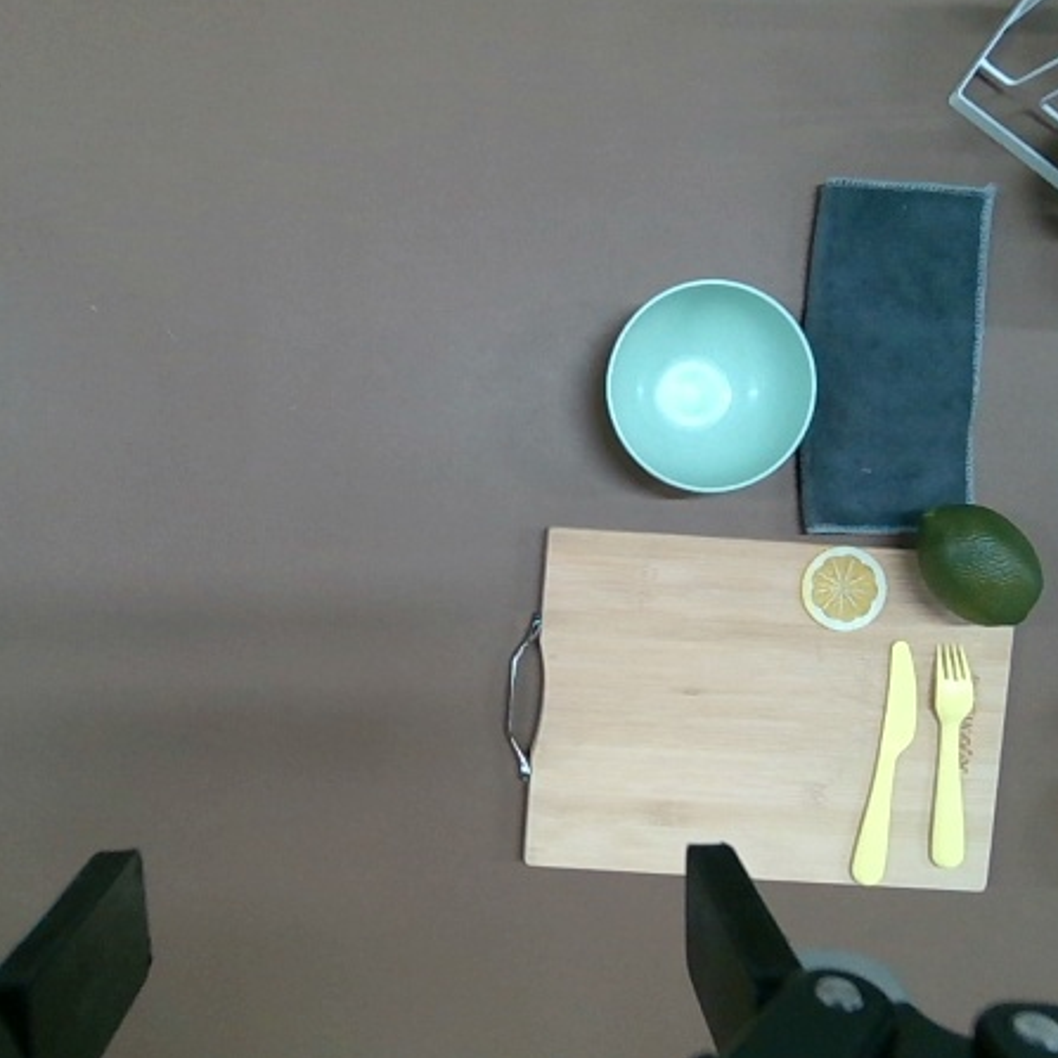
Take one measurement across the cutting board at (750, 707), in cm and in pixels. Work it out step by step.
Physical size ~ 31.9 cm
Opposite edges: (543, 695), (1001, 722)
Size in the image = sqrt((1001 - 543)**2 + (722 - 695)**2) = 459 px
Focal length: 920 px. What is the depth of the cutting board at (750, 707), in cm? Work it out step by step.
Distance = focal length * physical size / size in the image = 920 * 31.9 / 459 = 63.9 cm
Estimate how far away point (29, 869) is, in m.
0.640
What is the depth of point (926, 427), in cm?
62.0
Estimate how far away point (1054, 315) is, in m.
0.620
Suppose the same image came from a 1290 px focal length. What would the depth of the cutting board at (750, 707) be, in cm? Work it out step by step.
Distance = focal length * physical size / size in the image = 1290 * 31.9 / 459 = 89.7 cm
